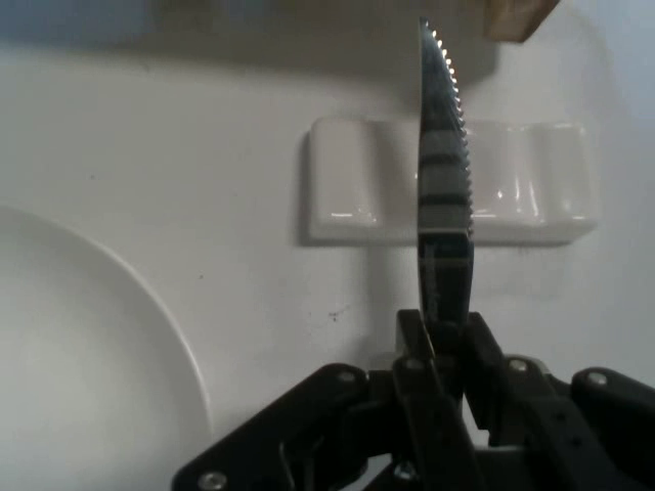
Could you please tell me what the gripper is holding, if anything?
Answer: A serrated metal knife
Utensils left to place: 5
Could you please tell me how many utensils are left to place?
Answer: 5 utensils
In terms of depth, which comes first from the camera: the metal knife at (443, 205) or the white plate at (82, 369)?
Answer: metal knife
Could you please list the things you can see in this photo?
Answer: Knife, white plate, white ceramic rest, black gripper, part of a wooden object
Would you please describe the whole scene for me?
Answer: A black robotic gripper holds a serrated metal knife above a white surface. A glossy white block with grooves lies beneath the knife, and part of a round white dish is visible on the left. A piece of something brown and wooden-looking shows at the top edge.
